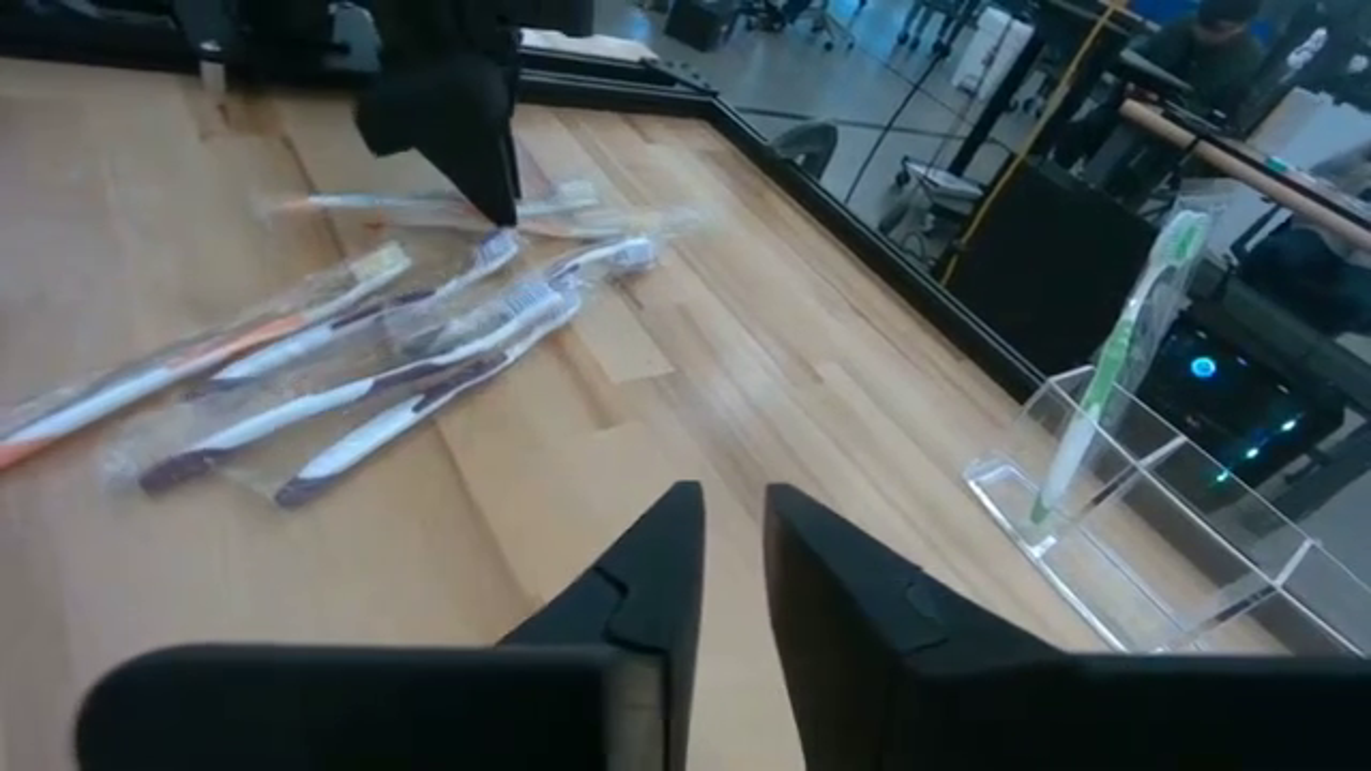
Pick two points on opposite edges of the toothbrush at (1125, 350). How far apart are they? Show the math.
Actual span ≈ 18.5 cm
Edges: (1037, 523), (1196, 212)
Span in pixels = √((1196 − 1037)² + (523 − 212)²) = 349 px
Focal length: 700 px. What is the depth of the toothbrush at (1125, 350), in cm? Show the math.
Distance = focal length × actual span / span in pixels = 700 × 18.5 / 349 = 37.1 cm
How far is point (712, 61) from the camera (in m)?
3.839
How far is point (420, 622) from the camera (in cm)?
23.2
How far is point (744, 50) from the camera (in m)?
4.242
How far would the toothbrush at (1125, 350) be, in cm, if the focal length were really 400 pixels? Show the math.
Distance = focal length × actual span / span in pixels = 400 × 18.5 / 349 = 21.2 cm
